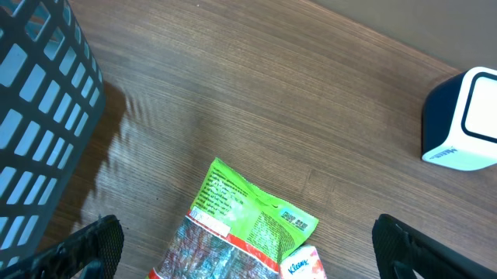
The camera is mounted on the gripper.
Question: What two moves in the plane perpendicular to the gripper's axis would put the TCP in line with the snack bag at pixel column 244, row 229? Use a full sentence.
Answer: The in-plane displacement from the gripper axis to the snack bag at pixel column 244, row 229 amounts to 0.4 centimetres left and 13.2 centimetres down.

